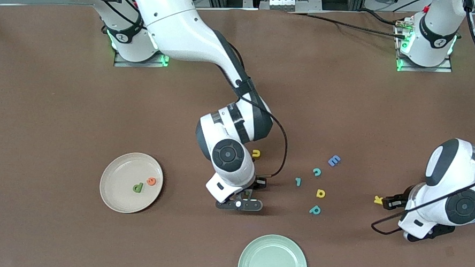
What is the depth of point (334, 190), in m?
1.11
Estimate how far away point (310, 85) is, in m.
1.23
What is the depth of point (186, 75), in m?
1.25
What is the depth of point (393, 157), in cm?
114.7
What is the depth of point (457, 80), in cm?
123.9
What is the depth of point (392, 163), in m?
1.14
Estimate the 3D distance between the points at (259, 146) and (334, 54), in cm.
45.4
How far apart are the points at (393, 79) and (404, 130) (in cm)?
20.3
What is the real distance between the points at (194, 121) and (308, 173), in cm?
42.7
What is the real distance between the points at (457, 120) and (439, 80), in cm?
16.2
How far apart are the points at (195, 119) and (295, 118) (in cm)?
34.0
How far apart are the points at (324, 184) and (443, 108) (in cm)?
50.1
